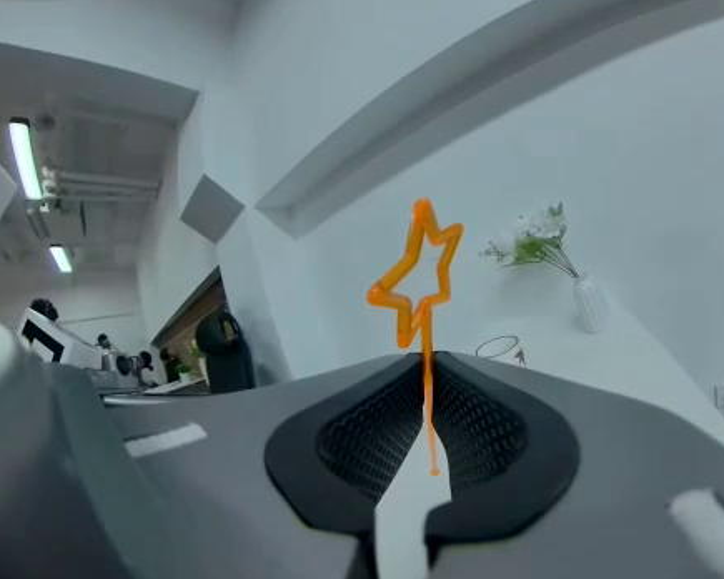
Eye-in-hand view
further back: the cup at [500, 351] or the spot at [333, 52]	The spot at [333, 52]
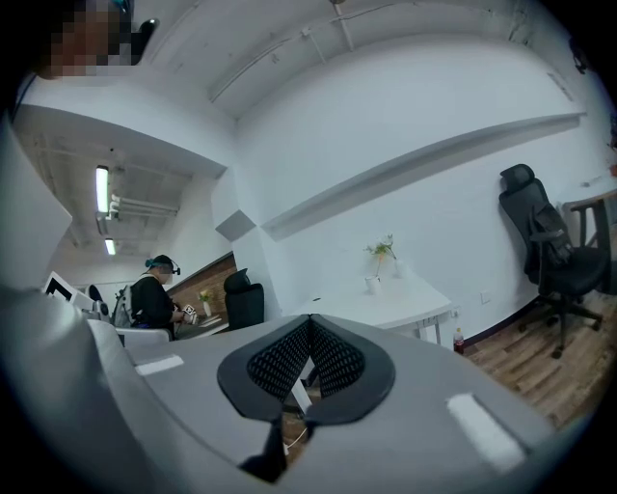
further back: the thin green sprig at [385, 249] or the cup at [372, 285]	The thin green sprig
